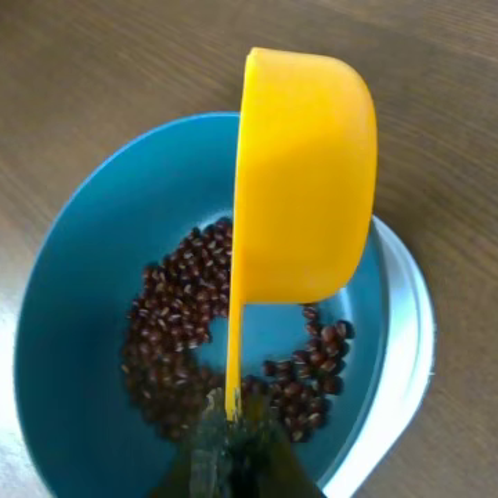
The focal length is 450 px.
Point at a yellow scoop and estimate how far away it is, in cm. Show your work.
Pixel: (309, 143)
Edges: (234, 233), (364, 242)
Size in pixels = sqrt((364 - 234)^2 + (242 - 233)^2) = 130 px
Physical size ≈ 3.1 cm
Distance from the camera = focal length * physical size / size in pixels = 450 * 3.1 / 130 = 10.7 cm
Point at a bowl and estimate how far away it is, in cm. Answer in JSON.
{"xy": [158, 191], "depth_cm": 22.6}
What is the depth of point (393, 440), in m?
0.200
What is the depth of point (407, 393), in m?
0.193
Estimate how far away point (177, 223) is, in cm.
24.2
